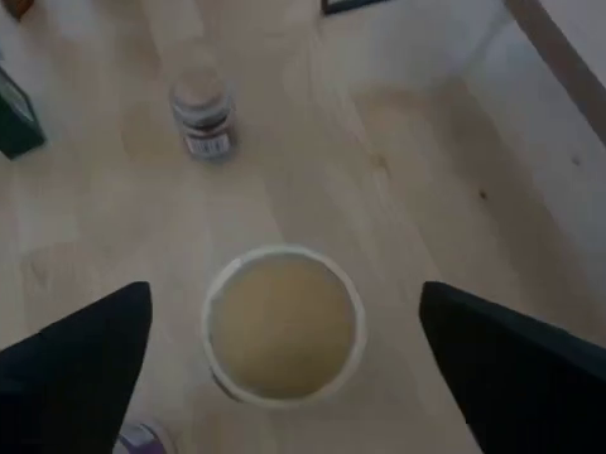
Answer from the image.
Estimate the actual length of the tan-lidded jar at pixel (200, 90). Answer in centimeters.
It measures roughly 6.0 centimeters.
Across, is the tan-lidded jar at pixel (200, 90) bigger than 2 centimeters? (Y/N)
Y.
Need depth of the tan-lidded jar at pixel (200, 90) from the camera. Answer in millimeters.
It's 248 millimeters away.
